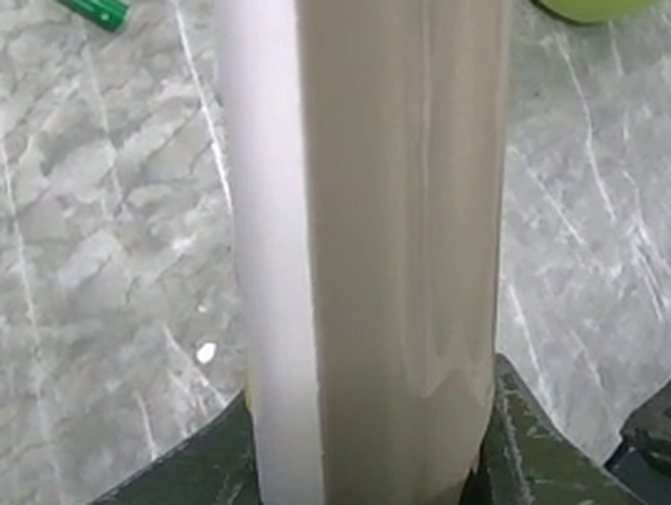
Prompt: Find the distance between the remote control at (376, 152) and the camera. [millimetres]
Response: ~69 mm.

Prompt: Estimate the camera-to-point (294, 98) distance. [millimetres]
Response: ~67 mm.

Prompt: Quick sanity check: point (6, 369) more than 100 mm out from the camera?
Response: Yes.

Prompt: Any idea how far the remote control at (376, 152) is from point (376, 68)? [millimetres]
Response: ~6 mm.

